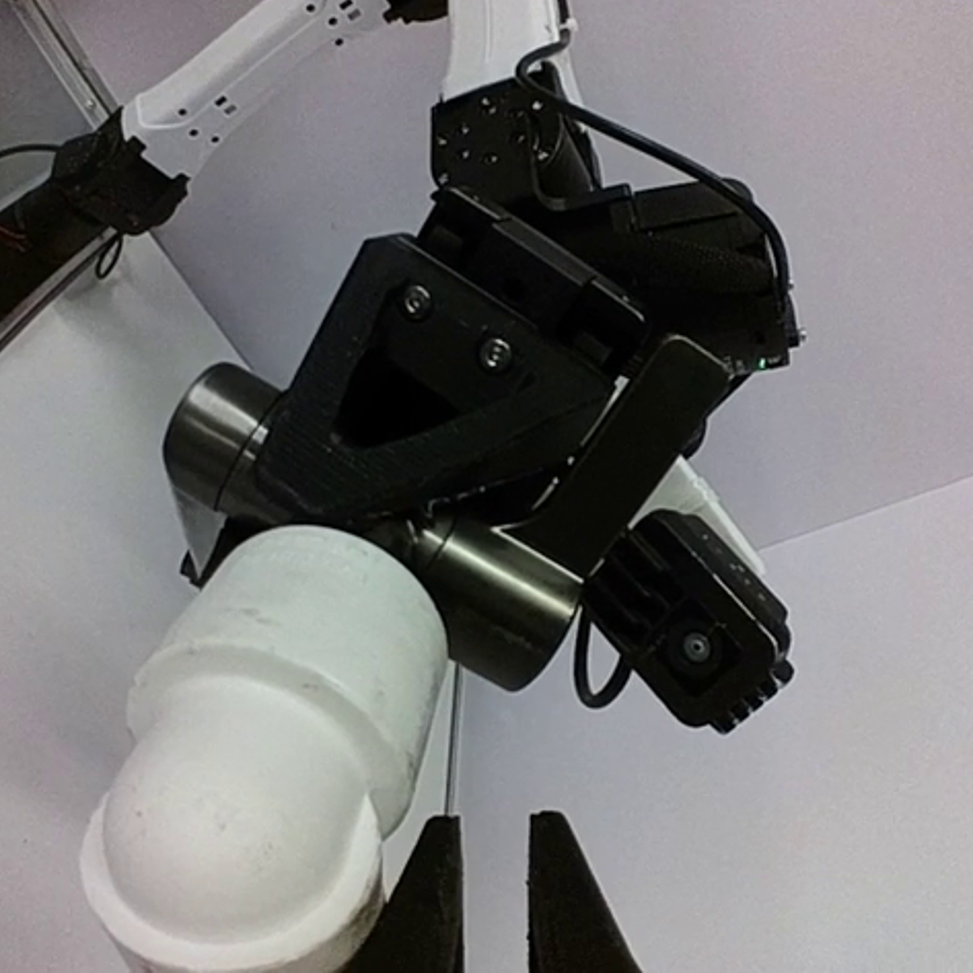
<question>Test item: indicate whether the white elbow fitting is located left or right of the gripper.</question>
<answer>Left</answer>
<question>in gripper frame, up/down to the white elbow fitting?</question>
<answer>Up by 35 millimeters</answer>
